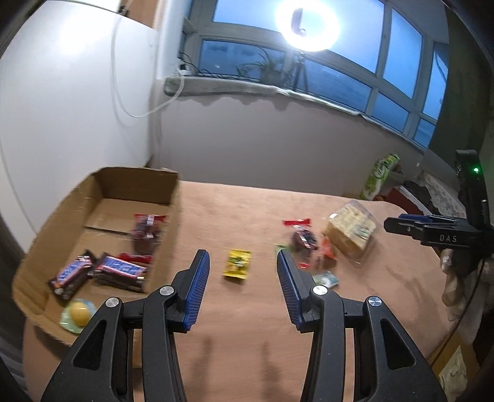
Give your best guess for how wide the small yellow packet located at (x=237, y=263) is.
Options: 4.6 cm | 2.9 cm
2.9 cm
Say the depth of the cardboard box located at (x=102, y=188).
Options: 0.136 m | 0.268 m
0.268 m
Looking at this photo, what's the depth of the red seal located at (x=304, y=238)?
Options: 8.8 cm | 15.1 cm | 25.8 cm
25.8 cm
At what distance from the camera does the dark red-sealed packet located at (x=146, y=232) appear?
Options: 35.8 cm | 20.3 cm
20.3 cm
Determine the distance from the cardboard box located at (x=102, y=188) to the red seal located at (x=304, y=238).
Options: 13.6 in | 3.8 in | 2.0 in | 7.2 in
13.6 in
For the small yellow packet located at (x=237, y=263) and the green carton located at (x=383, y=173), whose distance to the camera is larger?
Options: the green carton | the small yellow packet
the green carton
